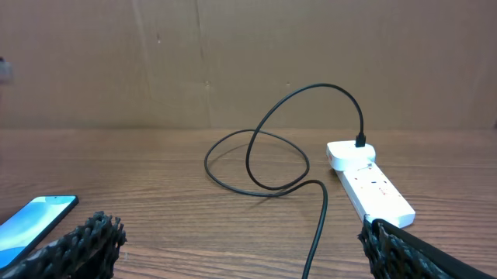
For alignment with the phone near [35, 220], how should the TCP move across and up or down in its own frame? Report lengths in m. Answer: 0.305 to the left, 0.185 down
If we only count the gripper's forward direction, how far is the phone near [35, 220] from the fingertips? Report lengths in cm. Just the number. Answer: 20.4
